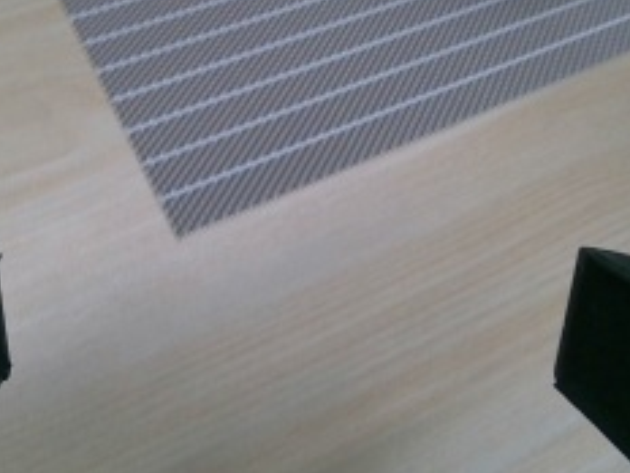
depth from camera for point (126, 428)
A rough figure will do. Point (126, 428) appears at a camera distance of 13 cm.
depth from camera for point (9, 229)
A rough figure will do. Point (9, 229) appears at a camera distance of 15 cm.
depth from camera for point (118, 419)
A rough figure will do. Point (118, 419) appears at a camera distance of 13 cm.
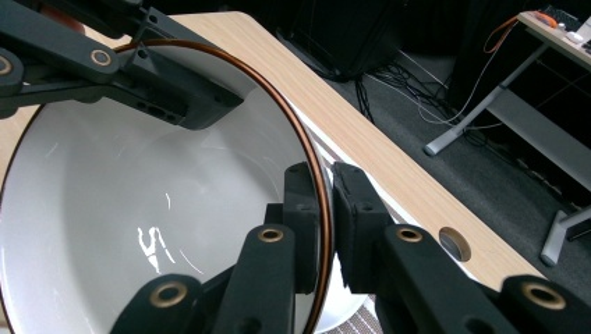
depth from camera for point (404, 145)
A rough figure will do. Point (404, 145) appears at a camera distance of 165 cm.
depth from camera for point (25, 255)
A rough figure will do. Point (25, 255) appears at a camera distance of 11 cm.
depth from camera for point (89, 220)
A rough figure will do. Point (89, 220) appears at a camera distance of 13 cm.
